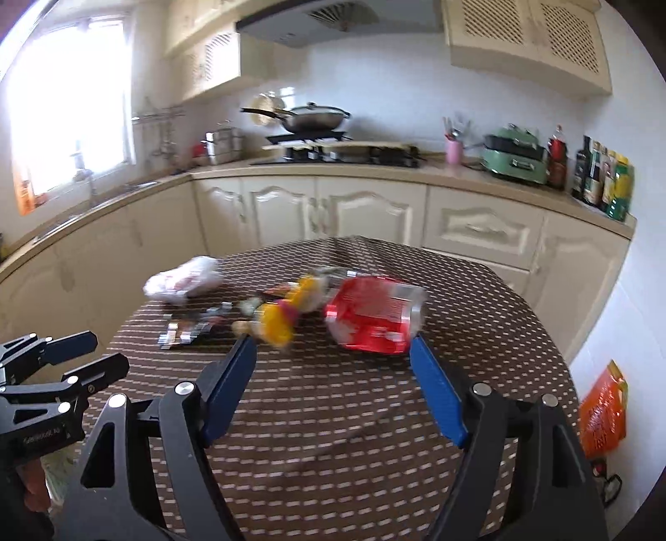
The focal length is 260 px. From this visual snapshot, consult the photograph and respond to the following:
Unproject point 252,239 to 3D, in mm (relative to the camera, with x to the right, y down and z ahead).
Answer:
(-388, -162, 1212)

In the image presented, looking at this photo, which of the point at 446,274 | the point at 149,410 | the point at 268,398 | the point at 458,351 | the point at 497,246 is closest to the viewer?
the point at 149,410

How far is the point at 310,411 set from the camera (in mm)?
187

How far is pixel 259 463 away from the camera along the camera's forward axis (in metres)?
0.143

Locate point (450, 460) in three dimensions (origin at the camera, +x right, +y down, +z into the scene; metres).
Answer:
(0.086, 0.136, 0.135)

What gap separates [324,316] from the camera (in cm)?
29.5

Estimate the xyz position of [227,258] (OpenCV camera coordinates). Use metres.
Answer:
(-0.191, -0.025, 0.441)

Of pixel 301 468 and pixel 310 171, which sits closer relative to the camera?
pixel 301 468

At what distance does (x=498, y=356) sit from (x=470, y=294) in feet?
0.366

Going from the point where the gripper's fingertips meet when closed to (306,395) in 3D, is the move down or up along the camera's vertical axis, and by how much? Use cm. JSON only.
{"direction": "down", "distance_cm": 6.9}

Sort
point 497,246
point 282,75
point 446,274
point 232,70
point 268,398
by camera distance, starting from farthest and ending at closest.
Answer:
point 282,75
point 232,70
point 497,246
point 446,274
point 268,398

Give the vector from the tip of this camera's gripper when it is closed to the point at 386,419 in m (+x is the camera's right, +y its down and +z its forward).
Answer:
(0.042, 0.079, 0.046)

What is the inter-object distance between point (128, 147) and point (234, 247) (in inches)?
45.65

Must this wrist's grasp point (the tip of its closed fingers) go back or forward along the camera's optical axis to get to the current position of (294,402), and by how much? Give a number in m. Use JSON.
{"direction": "forward", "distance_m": 0.065}

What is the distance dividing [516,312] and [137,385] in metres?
0.448

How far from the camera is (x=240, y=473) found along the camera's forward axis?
0.133 m

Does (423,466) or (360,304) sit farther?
(360,304)

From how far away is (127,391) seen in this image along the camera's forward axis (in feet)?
0.595

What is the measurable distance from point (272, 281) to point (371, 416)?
243 millimetres

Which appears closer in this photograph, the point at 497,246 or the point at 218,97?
the point at 497,246

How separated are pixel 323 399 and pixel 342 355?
0.178ft

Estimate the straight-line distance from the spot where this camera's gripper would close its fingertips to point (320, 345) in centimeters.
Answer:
13.2

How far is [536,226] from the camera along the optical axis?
0.609 meters

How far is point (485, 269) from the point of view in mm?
350

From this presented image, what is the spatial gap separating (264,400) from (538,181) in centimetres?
98.3

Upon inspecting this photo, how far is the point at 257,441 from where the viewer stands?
0.525 feet

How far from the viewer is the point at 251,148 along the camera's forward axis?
5.238 ft
